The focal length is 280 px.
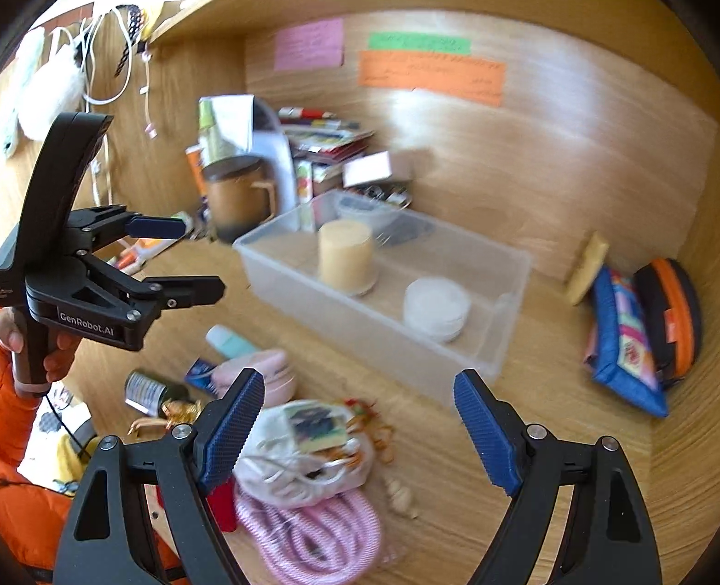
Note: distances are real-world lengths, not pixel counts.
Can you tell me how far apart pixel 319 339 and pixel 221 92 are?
49.4 centimetres

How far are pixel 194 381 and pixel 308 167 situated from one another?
0.954 ft

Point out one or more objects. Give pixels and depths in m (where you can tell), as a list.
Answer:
- clear plastic bin (454, 363)
- white round jar (436, 307): 0.256 m
- orange-trimmed case (675, 312)
- white pouch (307, 455): 0.119 m
- cream candle (346, 259): 0.280 m
- pink cord (312, 533)

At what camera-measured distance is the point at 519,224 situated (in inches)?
13.58

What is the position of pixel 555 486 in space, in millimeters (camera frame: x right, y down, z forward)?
(49, 48, 46)

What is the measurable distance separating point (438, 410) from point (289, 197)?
333mm

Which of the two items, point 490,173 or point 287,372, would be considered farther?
point 490,173

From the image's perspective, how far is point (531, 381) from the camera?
0.23 m

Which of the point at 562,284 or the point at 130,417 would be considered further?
the point at 562,284

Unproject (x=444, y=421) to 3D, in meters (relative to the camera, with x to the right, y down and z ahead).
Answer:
(0.069, 0.103, 0.206)

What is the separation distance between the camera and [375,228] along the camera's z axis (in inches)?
13.88

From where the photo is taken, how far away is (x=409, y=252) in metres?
0.34

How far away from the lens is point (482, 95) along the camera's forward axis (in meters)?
0.27

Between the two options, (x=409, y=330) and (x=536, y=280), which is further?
(x=536, y=280)

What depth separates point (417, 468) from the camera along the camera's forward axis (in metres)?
0.18

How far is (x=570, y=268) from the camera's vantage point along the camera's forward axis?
32.8cm

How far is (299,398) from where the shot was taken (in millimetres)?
221

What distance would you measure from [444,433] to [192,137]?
569mm
